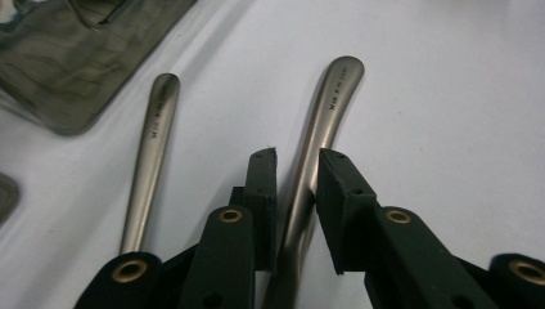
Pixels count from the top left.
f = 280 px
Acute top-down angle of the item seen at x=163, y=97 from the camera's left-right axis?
90°
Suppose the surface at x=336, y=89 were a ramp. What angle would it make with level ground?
1°
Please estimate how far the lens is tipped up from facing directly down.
26°
